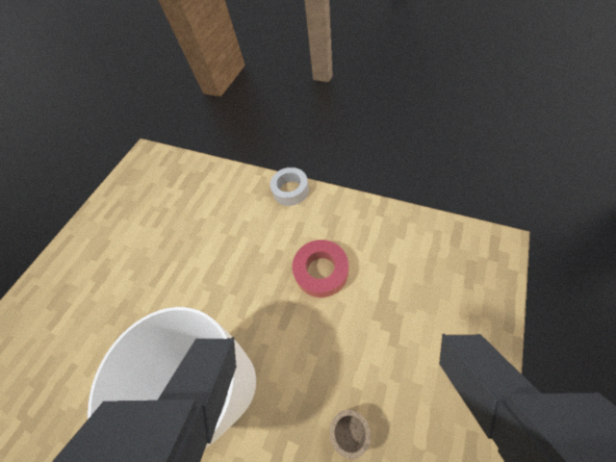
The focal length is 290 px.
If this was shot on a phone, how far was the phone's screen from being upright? 60 degrees
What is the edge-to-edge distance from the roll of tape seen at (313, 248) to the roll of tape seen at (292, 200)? 0.068 metres
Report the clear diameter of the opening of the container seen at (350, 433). 0.025 metres
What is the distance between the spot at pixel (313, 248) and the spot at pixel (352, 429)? 0.172 metres
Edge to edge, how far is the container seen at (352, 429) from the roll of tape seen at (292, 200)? 0.233 metres
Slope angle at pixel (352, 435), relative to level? 0 degrees
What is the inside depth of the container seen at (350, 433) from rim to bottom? 0.020 metres
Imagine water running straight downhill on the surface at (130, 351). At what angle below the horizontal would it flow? 84 degrees
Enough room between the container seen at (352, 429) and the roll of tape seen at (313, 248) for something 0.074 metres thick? Yes
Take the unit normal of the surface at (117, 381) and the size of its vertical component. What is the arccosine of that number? 84 degrees
